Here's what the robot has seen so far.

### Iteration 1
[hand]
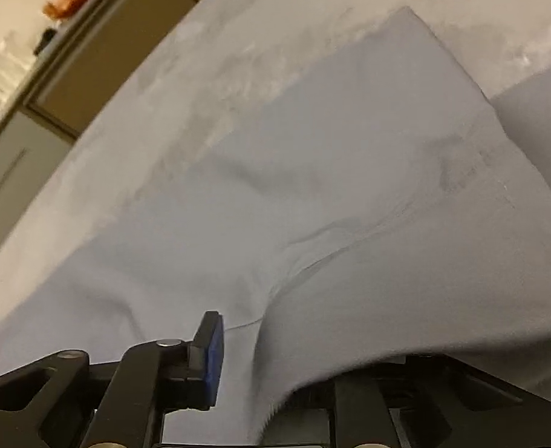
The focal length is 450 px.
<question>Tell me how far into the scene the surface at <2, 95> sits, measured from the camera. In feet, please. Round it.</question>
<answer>4 feet, roughly.</answer>
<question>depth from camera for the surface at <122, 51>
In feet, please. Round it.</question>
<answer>Somewhere near 4 feet.</answer>
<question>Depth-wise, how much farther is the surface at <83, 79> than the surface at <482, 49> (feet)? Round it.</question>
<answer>About 3 feet.</answer>

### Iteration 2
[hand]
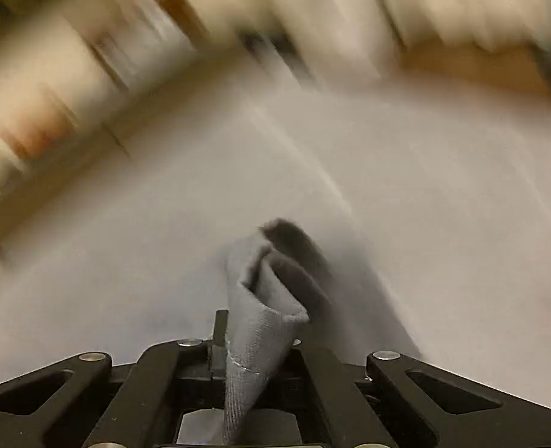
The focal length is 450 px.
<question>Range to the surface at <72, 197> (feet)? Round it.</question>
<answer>5 feet, roughly.</answer>

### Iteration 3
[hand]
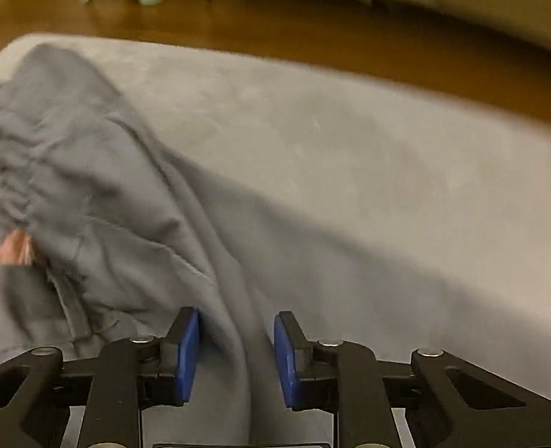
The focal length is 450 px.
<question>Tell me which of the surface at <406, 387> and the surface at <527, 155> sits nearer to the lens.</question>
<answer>The surface at <406, 387> is closer.</answer>
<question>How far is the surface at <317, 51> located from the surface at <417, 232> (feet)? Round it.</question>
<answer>Close to 3 feet.</answer>
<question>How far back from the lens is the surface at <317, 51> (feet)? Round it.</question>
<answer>Estimated at 4 feet.</answer>

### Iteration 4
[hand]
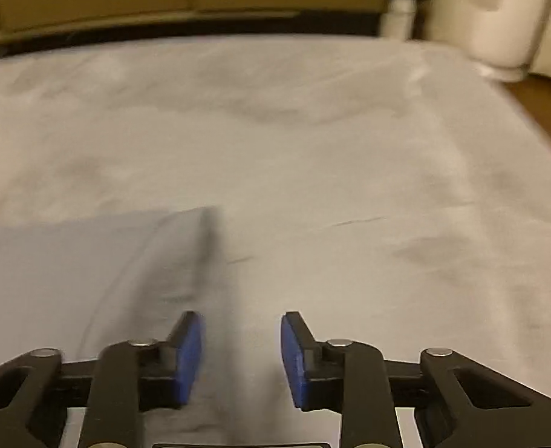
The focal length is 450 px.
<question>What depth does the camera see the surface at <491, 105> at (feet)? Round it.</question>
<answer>That's 1 foot.</answer>

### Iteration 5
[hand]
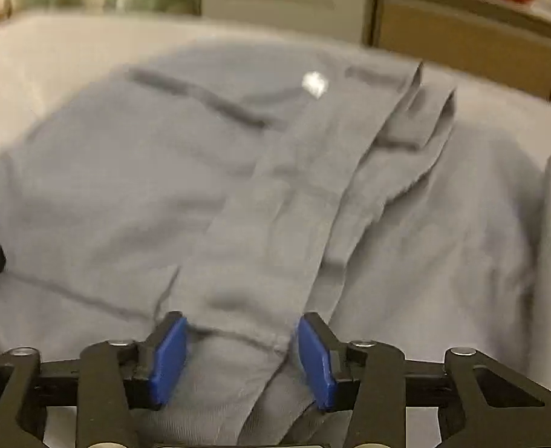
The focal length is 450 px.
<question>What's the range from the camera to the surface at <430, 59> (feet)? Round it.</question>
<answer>Roughly 4 feet from the viewpoint.</answer>
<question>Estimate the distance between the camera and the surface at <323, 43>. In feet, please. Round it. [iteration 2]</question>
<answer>The depth is 6 feet.</answer>
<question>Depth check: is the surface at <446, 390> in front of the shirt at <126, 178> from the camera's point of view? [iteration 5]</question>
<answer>yep</answer>
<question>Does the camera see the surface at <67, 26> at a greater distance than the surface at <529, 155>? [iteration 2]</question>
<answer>yep</answer>
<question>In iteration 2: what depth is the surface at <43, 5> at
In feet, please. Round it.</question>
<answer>Approximately 4 feet.</answer>
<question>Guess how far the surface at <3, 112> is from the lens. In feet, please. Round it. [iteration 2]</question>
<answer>About 5 feet from the camera.</answer>
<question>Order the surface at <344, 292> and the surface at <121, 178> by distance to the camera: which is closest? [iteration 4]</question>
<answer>The surface at <344, 292> is closer.</answer>
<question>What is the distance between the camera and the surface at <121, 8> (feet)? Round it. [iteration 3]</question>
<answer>Approximately 4 feet.</answer>
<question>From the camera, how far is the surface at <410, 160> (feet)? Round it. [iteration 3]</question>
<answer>Close to 1 foot.</answer>
